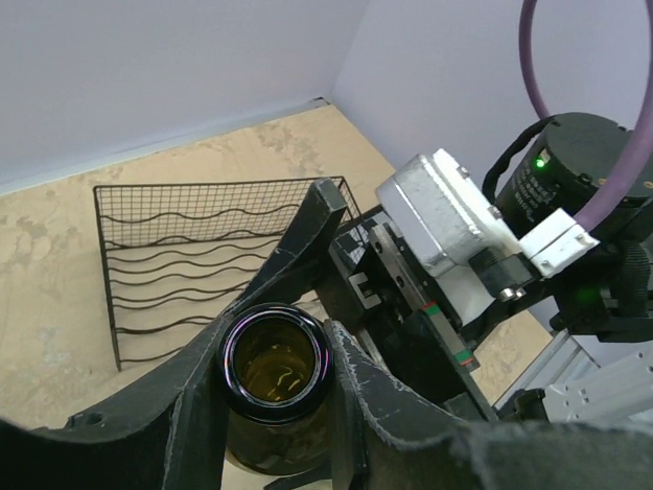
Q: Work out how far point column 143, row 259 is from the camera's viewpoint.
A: 68.2cm
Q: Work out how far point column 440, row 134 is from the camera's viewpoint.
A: 94.6cm
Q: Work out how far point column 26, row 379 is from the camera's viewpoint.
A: 53.5cm
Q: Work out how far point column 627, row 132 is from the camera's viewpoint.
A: 22.2cm
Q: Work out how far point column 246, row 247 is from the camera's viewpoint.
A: 76.5cm
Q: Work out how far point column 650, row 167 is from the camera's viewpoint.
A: 20.5cm
